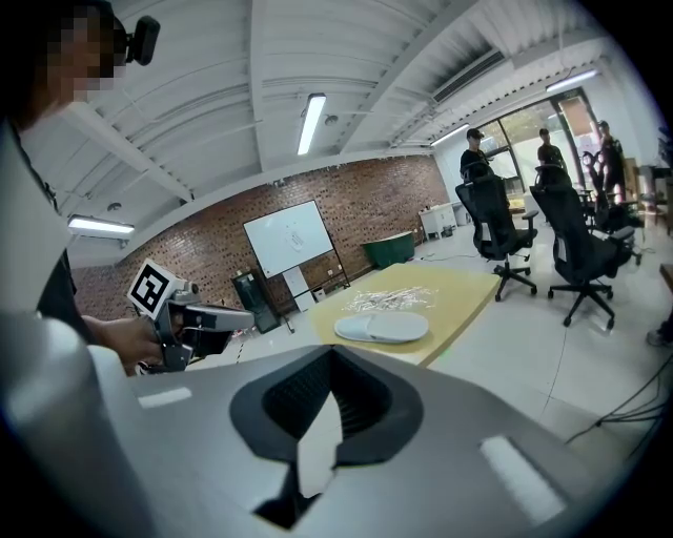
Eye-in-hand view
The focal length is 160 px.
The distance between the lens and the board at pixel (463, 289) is 1.5 ft.
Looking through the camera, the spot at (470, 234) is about 9.8 ft away.
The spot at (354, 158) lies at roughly 10.7 ft from the camera.
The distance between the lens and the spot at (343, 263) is 10.7 ft.
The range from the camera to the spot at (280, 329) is 8.1 ft.
